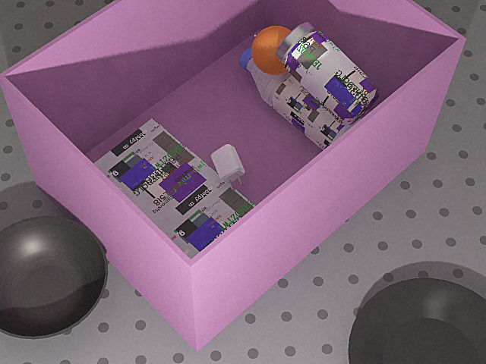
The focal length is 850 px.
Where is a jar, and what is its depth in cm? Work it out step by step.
Position in the image: (327, 73)
Opposite edges: (308, 91), (345, 55)
Apparent size = √((345 − 308)² + (91 − 55)²) = 52 px
Real size ≈ 6.0 cm
Distance from the camera = focal length × real size / apparent size = 850 × 6.0 / 52 = 98.1 cm
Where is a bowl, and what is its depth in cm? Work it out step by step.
Position in the image: (48, 276)
Opposite edges: (53, 216), (53, 335)
Apparent size = 335 − 216 = 119 px
Real size ≈ 14.1 cm
Distance from the camera = focal length × real size / apparent size = 850 × 14.1 / 119 = 100.7 cm
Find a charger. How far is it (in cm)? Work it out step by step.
Position in the image: (228, 164)
Opposite edges: (218, 172), (241, 162)
Apparent size = √((241 − 218)² + (172 − 162)²) = 25 px
Real size ≈ 3.1 cm
Distance from the camera = focal length × real size / apparent size = 850 × 3.1 / 25 = 105.4 cm
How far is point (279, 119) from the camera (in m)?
1.121
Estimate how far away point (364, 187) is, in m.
1.010
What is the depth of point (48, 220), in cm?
99.0
